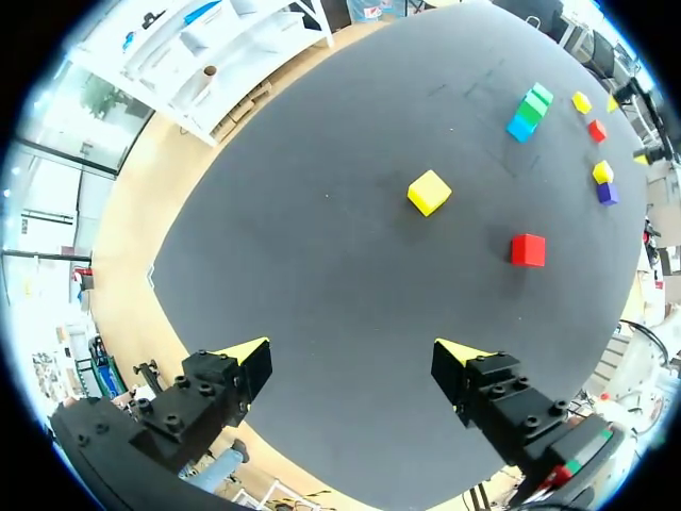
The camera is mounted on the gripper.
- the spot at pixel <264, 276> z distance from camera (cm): 25.2
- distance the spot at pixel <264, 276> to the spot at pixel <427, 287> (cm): 18.4
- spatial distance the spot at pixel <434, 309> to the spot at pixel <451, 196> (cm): 12.2
